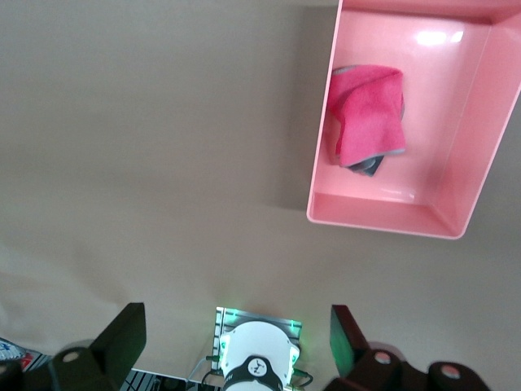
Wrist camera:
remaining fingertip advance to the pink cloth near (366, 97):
32.1 centimetres
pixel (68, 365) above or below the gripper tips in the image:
below
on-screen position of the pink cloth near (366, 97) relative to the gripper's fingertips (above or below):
above
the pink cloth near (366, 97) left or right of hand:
right
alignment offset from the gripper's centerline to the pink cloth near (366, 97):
right: 16.8 centimetres; up: 17.1 centimetres
